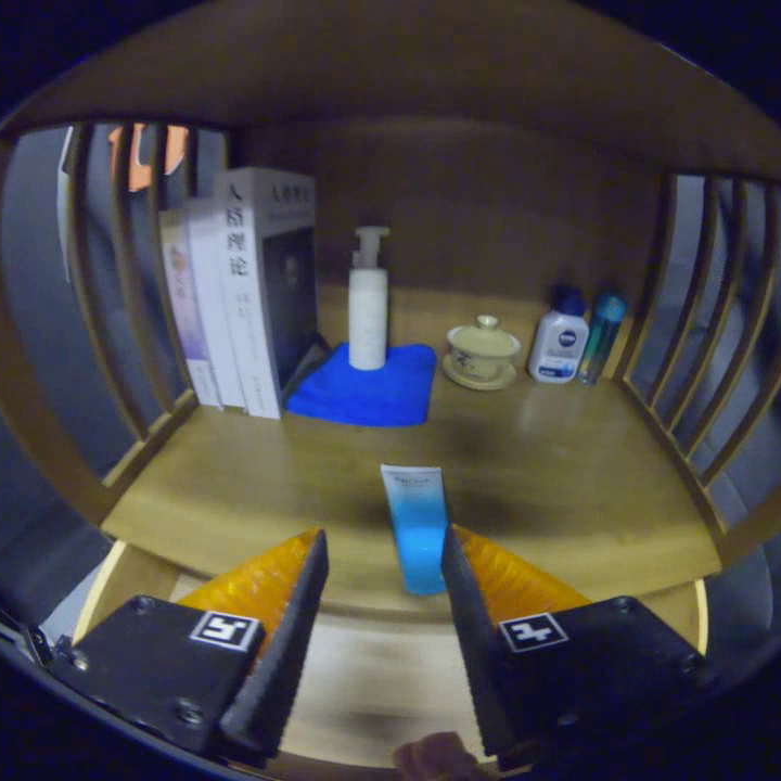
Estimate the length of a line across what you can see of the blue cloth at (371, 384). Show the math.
Physical span ~ 13.1 cm
Opposite edges: (301, 383), (430, 386)
Apparent span = sqrt((430 - 301)**2 + (386 - 383)**2) = 129 px
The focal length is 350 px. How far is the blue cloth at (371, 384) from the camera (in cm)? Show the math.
Depth = focal length * physical span / apparent span = 350 * 13.1 / 129 = 35.5 cm
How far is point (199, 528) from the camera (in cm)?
21.0
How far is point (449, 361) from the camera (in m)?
0.408
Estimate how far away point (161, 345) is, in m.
0.273
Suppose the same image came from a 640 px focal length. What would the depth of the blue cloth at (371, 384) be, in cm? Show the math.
Depth = focal length * physical span / apparent span = 640 * 13.1 / 129 = 65.0 cm
